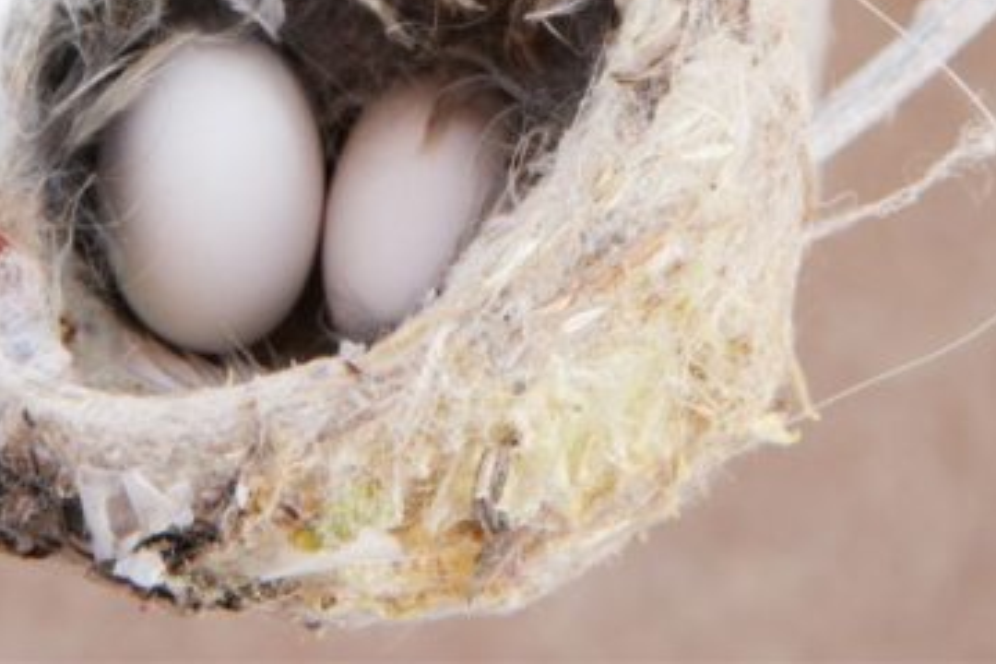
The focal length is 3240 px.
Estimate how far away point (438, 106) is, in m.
0.14
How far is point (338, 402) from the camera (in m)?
0.11
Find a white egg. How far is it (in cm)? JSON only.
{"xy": [214, 195], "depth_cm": 13.0}
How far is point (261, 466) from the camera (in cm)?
11.2
